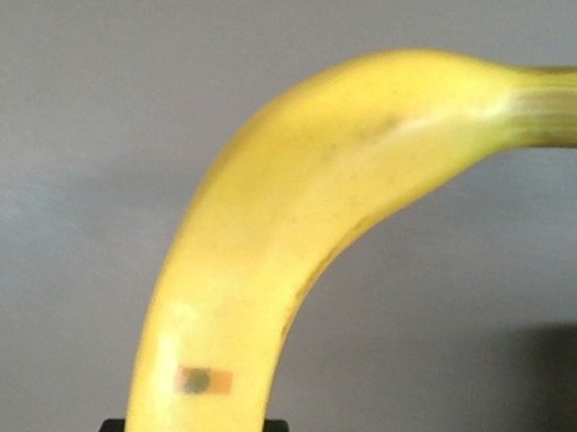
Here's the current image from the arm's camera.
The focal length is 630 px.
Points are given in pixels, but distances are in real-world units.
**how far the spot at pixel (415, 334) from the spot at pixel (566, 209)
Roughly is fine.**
approx. 0.10 metres

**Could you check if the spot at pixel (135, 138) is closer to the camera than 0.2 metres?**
no

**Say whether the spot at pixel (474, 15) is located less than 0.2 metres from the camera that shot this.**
no

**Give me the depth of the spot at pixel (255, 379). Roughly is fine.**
approx. 0.14 metres

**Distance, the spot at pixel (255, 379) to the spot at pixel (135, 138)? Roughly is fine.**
approx. 0.22 metres

